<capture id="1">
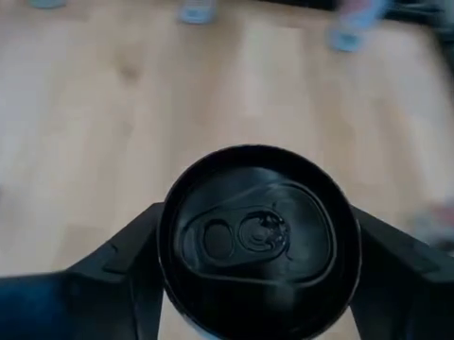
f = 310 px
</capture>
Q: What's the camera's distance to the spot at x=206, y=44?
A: 18.0 in
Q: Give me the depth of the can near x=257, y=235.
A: 3.2 in
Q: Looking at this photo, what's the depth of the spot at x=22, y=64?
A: 15.3 in
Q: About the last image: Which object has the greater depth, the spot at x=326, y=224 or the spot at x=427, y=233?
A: The spot at x=427, y=233
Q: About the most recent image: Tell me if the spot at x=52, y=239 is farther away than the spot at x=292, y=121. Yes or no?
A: No
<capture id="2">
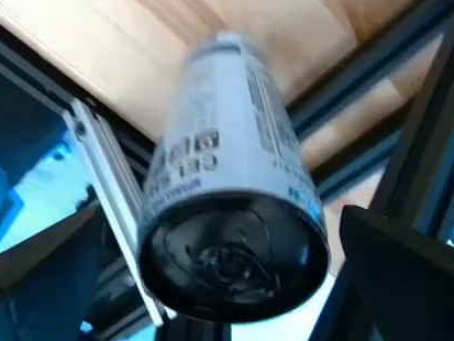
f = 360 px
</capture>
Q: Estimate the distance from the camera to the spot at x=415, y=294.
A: 3.3 in
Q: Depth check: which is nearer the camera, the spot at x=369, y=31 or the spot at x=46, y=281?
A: The spot at x=46, y=281
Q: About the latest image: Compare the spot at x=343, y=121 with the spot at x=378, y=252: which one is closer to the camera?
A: The spot at x=378, y=252
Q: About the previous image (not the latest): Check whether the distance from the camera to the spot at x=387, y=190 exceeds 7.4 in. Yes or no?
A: Yes
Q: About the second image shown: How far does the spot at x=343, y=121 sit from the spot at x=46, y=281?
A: 8.6 in
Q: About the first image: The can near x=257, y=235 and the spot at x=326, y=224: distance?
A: 0.8 in
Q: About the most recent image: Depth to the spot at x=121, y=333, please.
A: 14.2 in
